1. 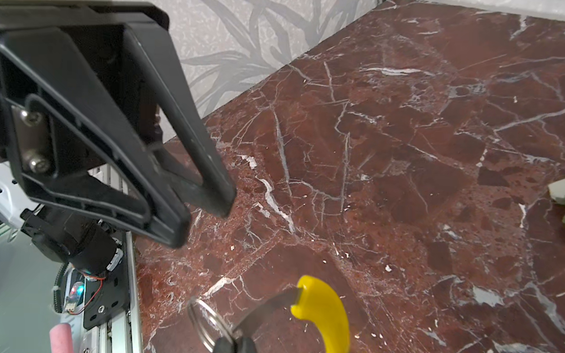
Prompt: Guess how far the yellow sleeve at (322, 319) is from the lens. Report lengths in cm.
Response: Around 15.6 cm.

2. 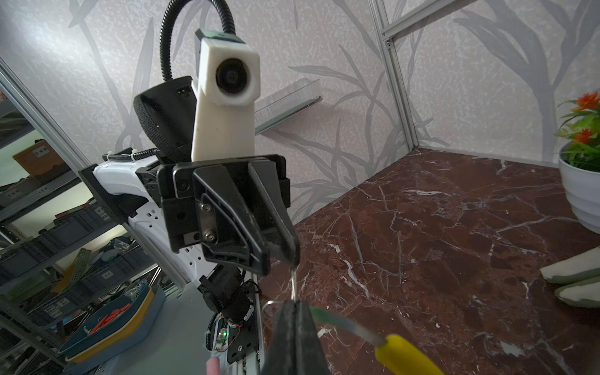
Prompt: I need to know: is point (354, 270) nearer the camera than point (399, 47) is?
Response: yes

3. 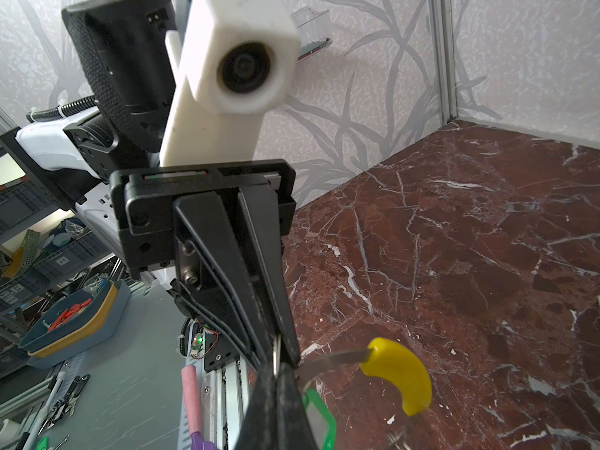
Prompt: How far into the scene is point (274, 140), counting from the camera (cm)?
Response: 72.5 cm.

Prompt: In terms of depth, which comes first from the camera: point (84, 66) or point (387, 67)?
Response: Point (84, 66), by the look of it.

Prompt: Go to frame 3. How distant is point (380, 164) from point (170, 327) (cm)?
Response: It comes to 66.9 cm.

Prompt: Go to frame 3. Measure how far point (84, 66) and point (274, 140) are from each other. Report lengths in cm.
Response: About 58.5 cm, straight-line.

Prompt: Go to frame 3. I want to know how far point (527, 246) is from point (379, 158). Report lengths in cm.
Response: I'd say 48.0 cm.

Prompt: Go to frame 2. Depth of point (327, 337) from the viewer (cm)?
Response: Around 38.4 cm.

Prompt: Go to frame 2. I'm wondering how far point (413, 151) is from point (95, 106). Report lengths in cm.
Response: About 103.7 cm, straight-line.

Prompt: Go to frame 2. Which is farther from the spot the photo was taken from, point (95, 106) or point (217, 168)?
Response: Farther: point (95, 106)

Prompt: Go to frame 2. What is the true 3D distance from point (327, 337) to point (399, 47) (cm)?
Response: Around 82.0 cm, point to point.

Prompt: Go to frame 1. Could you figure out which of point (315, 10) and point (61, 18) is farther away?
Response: Point (315, 10) is the farther one.

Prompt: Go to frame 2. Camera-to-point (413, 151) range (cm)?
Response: About 78.5 cm from the camera.

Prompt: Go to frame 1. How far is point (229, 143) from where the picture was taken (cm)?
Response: Roughly 57.4 cm.

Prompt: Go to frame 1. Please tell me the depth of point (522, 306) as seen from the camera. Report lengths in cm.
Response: About 29.1 cm from the camera.

